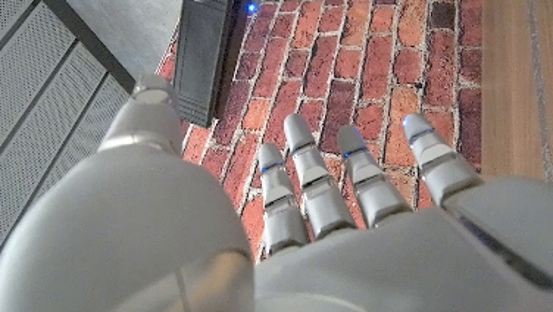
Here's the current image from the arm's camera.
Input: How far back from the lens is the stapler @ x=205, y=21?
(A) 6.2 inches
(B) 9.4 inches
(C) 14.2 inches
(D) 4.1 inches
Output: (B) 9.4 inches
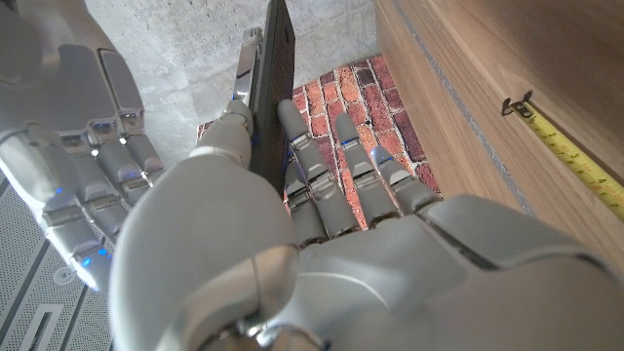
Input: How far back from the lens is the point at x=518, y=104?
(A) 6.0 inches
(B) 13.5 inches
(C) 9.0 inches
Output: (C) 9.0 inches
